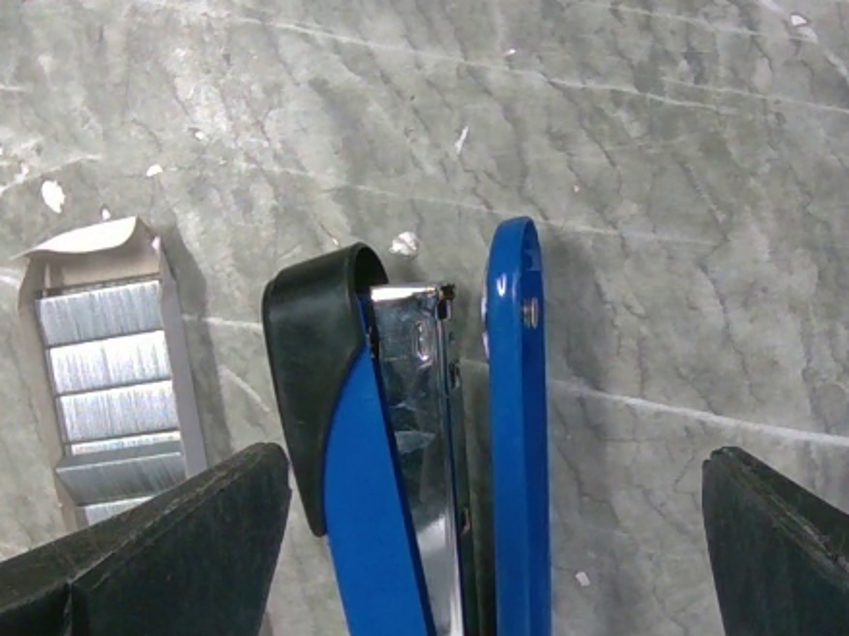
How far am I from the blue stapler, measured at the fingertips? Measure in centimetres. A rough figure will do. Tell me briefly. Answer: Around 6 centimeters, I'd say.
